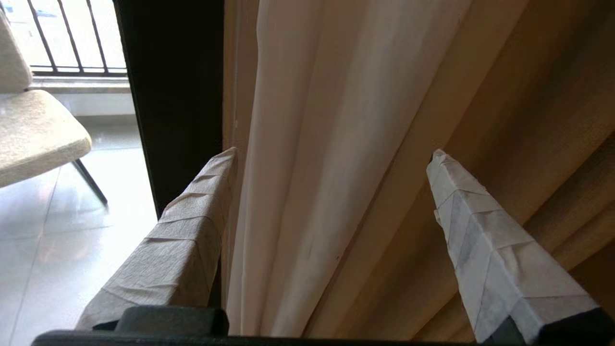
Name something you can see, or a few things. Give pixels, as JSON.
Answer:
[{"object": "curtains", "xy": [346, 144]}]

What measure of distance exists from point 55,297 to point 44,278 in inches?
4.01

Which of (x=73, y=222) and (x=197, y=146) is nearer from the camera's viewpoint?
(x=197, y=146)

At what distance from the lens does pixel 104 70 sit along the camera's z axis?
1758mm

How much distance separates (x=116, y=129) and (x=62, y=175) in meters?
0.405

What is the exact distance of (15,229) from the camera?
4.392 ft

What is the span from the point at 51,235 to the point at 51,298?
0.994ft

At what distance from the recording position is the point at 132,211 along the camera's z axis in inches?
59.07

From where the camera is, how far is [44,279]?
1229mm

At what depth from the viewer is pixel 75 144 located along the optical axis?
4.053 feet

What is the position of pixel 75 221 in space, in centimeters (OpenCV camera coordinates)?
(-108.8, 19.0, 141.4)

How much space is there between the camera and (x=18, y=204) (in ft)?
4.638

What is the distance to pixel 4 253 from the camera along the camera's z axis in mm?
1264

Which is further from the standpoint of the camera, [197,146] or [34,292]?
[34,292]

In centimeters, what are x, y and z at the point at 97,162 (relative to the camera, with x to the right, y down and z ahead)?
(-116.4, -9.8, 166.6)

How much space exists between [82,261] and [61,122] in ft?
1.956

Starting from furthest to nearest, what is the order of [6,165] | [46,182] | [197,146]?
[46,182]
[6,165]
[197,146]

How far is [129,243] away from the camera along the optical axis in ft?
4.525
